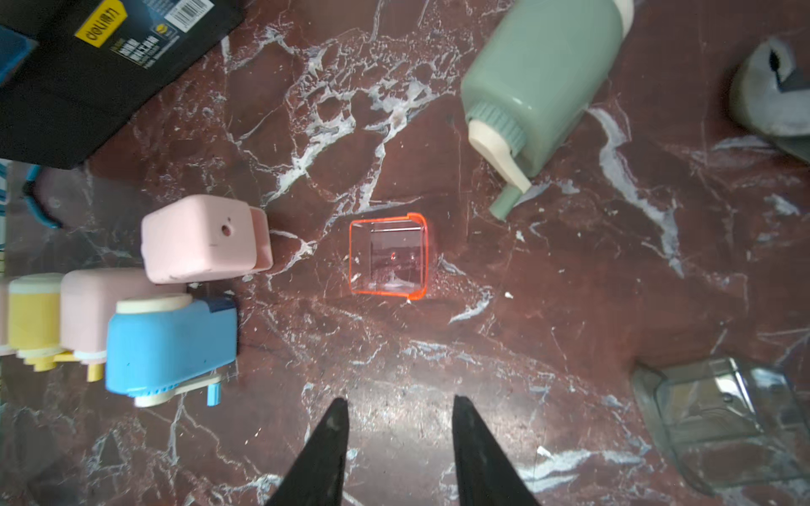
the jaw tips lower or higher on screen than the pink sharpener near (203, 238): Lower.
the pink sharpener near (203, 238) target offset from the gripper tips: 13.8 cm to the left; 0.5 cm up; 11.8 cm forward.
